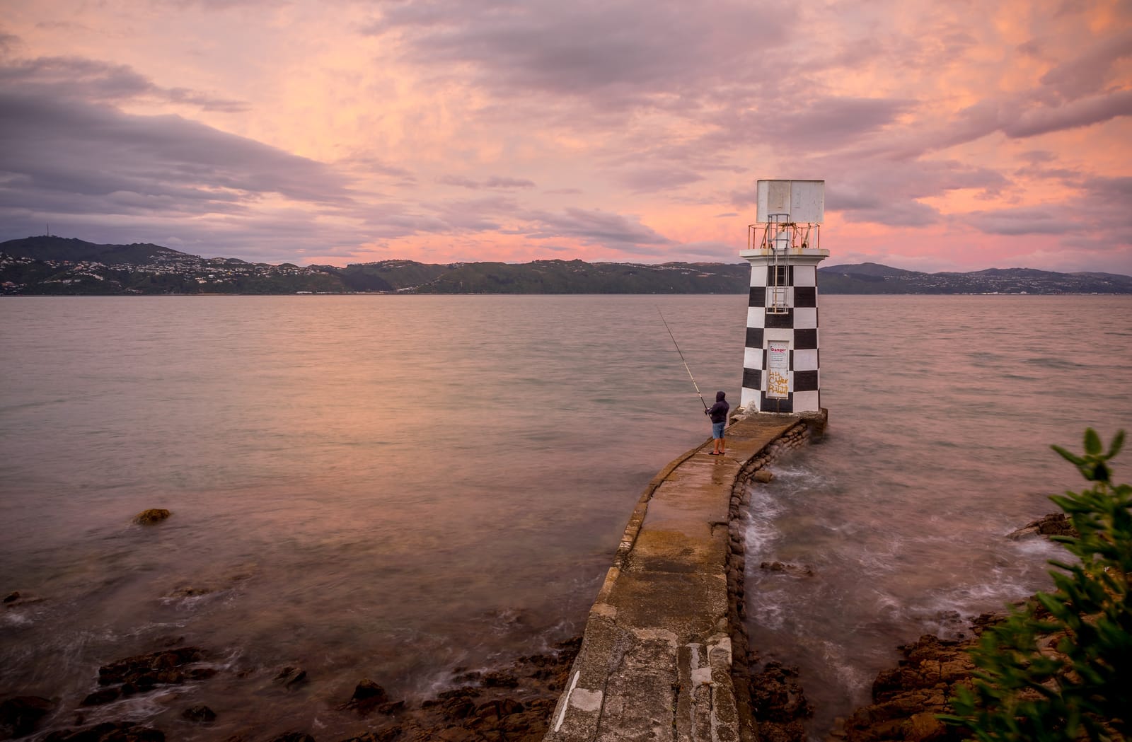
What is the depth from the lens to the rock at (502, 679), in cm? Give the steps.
Edges: (482, 678), (518, 680)
Actual size across the line of sight ≈ 40.1 cm
Apparent size = sqrt((518 - 482)^2 + (680 - 678)^2) = 36 px
Focal length ≈ 660 px
Depth = focal length * actual size / apparent size = 660 * 40.1 / 36 = 735.2 cm
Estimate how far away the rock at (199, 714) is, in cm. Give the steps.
Edges: (181, 714), (217, 714)
Actual size across the line of sight ≈ 37.3 cm
Apparent size = 217 - 181 = 36 px
Depth = focal length * actual size / apparent size = 660 * 37.3 / 36 = 683.8 cm
